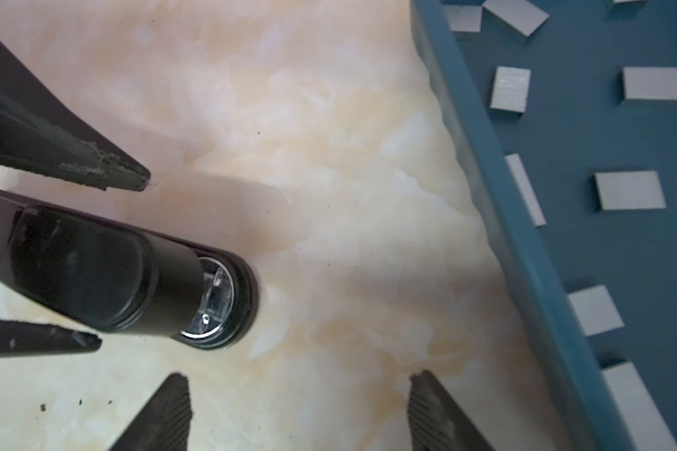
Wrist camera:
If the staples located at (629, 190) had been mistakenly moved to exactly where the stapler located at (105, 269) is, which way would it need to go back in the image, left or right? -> Right
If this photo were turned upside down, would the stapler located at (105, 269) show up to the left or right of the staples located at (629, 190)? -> Right
